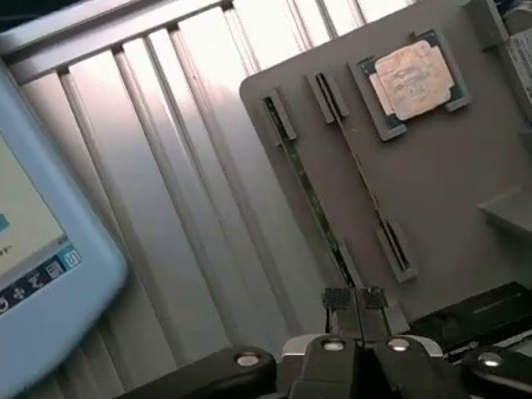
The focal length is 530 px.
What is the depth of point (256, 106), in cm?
35.2
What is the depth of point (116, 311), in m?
0.353
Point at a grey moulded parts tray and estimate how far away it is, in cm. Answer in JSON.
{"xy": [386, 180], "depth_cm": 35.1}
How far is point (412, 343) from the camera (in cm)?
10.7
